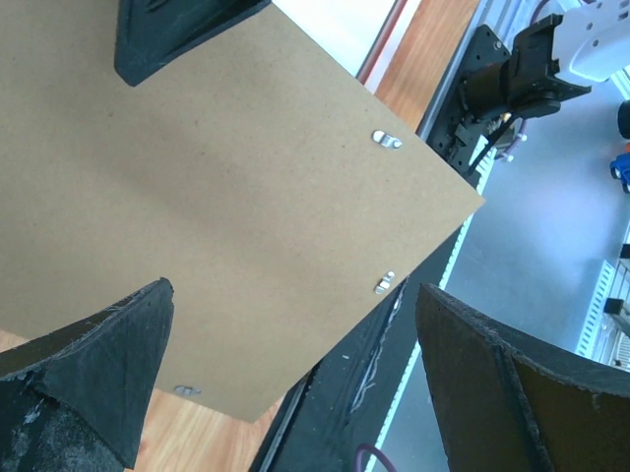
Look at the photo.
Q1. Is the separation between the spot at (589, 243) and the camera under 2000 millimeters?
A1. Yes

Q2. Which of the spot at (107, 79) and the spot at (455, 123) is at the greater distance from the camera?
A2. The spot at (455, 123)

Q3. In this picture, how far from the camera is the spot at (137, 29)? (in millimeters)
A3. Approximately 183 millimeters

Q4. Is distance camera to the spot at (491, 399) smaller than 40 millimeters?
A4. No

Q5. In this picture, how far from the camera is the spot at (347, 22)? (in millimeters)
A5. Approximately 466 millimeters

